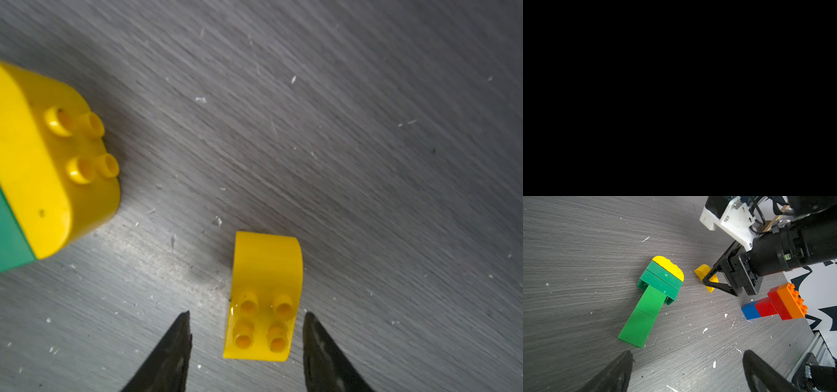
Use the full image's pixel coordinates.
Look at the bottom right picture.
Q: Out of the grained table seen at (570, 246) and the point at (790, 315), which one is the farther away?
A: the point at (790, 315)
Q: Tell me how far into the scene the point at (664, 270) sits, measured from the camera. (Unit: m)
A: 0.197 m
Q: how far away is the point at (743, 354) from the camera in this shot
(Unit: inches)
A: 10.3 in
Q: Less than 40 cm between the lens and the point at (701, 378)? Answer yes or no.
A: yes
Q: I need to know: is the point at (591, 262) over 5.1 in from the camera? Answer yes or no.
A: yes
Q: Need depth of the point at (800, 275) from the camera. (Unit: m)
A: 0.554 m
